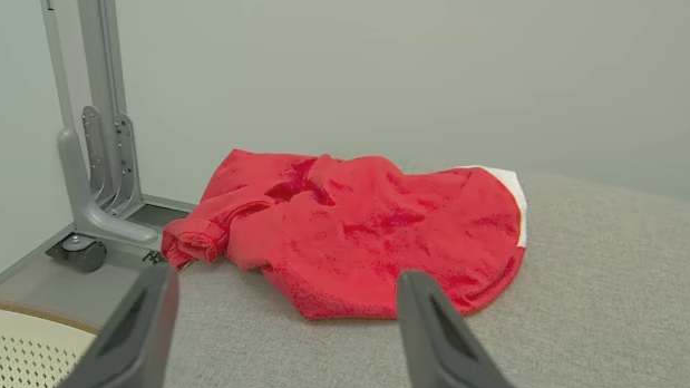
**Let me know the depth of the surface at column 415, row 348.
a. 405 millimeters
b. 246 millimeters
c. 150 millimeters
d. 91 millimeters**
d

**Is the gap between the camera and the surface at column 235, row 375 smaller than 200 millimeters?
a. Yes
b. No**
b

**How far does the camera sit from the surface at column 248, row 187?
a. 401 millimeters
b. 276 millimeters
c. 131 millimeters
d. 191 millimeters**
a

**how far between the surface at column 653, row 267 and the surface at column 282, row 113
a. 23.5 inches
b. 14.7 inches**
a

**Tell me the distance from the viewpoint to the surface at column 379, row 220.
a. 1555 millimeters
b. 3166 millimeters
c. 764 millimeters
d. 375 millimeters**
d

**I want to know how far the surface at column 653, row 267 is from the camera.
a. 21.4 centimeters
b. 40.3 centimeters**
b

